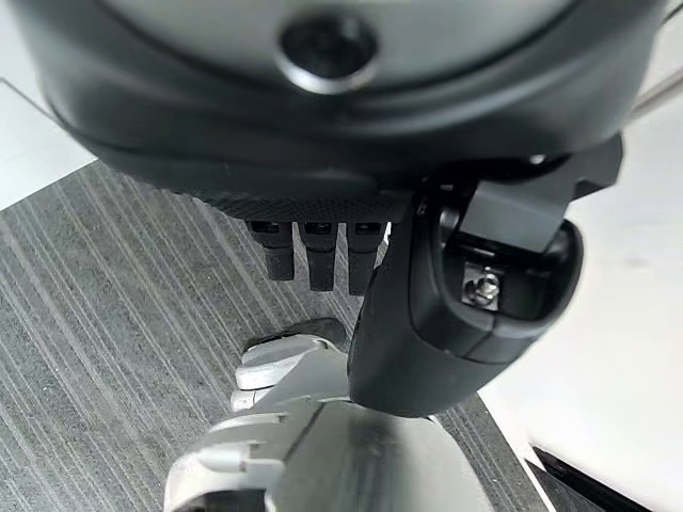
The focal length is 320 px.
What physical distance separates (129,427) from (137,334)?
154 mm

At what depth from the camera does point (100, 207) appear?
0.56 metres

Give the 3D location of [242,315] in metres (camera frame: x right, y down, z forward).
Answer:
(-0.205, 0.084, 0.582)

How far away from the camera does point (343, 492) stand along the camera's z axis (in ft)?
0.26

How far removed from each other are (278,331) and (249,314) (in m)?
0.06

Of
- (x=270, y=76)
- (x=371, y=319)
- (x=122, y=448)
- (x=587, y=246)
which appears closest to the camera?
(x=270, y=76)

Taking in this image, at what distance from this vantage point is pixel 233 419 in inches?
4.42

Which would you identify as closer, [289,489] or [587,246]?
[289,489]

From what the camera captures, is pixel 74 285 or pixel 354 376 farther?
pixel 74 285

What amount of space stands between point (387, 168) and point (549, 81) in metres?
0.03

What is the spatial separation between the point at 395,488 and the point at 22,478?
0.77m

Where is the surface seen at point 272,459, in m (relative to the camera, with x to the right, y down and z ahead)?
(-0.023, 0.052, 0.088)

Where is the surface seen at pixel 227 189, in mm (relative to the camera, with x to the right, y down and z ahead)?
(-25, -15, 62)

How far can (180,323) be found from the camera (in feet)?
1.85

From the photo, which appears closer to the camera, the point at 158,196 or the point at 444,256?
the point at 444,256

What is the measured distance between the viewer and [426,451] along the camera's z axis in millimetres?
97

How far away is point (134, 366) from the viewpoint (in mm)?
548

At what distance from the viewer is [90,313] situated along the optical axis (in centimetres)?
54.6

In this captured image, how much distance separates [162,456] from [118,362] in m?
0.17

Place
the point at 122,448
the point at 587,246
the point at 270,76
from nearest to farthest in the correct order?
the point at 270,76, the point at 587,246, the point at 122,448

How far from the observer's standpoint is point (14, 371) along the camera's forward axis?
525 millimetres

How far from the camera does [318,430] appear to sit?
0.321ft

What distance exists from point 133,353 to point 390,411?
2.004ft
